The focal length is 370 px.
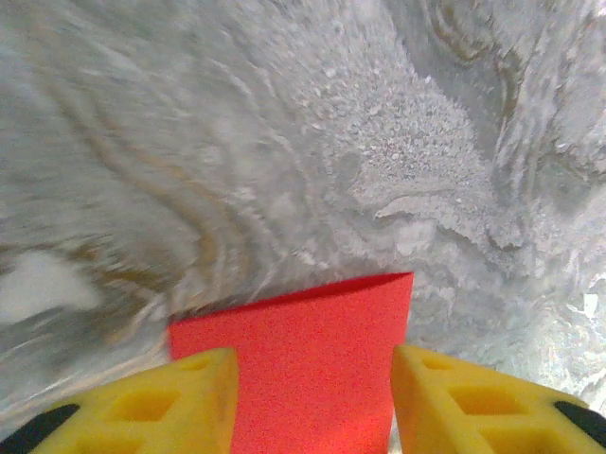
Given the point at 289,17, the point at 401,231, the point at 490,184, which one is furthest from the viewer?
the point at 490,184

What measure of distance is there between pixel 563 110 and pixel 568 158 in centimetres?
3.2

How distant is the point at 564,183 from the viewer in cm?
22.8

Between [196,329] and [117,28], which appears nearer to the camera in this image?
[117,28]

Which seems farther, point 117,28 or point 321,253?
point 321,253

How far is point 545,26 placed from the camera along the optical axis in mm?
181

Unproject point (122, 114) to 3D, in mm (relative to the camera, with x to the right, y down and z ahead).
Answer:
(-46, -28, 92)

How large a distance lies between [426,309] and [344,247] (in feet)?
0.216

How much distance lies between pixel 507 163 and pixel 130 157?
176mm

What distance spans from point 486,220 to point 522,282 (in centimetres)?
6.5

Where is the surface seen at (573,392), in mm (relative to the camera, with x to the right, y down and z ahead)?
(235, 145, 324)

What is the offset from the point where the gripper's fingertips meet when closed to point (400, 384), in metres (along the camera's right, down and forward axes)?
(0.020, 0.002, -0.007)

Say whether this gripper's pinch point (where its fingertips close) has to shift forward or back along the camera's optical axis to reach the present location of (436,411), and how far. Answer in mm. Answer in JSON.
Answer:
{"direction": "back", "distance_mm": 31}

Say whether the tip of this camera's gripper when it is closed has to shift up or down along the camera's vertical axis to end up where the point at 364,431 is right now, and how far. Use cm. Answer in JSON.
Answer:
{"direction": "down", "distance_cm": 6.0}

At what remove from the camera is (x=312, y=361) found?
0.143 metres

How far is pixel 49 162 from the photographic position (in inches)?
3.37

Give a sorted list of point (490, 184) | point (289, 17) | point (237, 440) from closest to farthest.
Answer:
point (289, 17) < point (237, 440) < point (490, 184)

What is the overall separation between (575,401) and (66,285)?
112 millimetres

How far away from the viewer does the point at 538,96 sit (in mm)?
190

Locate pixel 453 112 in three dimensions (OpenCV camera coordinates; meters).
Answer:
(0.062, -0.049, 0.157)

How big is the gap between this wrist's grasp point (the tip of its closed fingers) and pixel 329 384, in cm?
6.6

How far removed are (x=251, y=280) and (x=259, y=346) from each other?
0.024m

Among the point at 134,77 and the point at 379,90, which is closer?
the point at 134,77

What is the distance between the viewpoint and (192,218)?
0.351 feet

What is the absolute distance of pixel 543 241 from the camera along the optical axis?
22.9cm

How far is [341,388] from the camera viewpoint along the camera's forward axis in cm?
15.5

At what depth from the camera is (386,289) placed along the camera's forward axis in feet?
0.512
